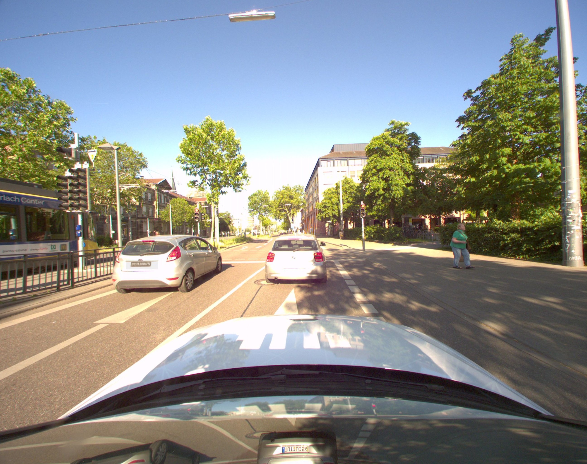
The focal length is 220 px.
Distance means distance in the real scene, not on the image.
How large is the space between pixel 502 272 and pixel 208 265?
9106mm

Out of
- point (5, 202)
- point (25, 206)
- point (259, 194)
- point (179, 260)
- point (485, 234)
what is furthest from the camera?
point (259, 194)

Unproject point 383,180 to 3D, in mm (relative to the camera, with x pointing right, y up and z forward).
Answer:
(8361, 4777, 21270)

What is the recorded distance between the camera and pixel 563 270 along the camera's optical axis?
650cm

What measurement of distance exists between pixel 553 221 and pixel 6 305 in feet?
54.3

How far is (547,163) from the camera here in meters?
9.10

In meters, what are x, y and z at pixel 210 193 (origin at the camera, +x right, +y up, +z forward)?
(-8.94, 3.77, 22.43)

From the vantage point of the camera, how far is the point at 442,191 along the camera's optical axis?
98.6ft

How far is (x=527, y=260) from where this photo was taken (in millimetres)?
8357

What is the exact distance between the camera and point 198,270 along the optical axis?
19.3 ft

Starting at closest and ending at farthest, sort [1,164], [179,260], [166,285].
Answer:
[166,285], [179,260], [1,164]

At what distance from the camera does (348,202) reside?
38817 mm

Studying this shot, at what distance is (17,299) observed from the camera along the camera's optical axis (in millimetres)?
4627

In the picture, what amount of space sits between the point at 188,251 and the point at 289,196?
75.1m

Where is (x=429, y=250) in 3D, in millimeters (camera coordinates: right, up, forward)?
(8174, -1173, 13593)

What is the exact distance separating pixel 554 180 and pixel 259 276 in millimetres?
11438

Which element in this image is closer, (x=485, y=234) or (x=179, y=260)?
(x=179, y=260)

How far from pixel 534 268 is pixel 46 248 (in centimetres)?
1741

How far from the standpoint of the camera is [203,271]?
6.62 metres

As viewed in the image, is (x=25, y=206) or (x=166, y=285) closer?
(x=166, y=285)

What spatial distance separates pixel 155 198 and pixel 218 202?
5747 cm

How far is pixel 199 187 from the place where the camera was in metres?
20.5

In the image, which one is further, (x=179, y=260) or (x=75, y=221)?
(x=75, y=221)
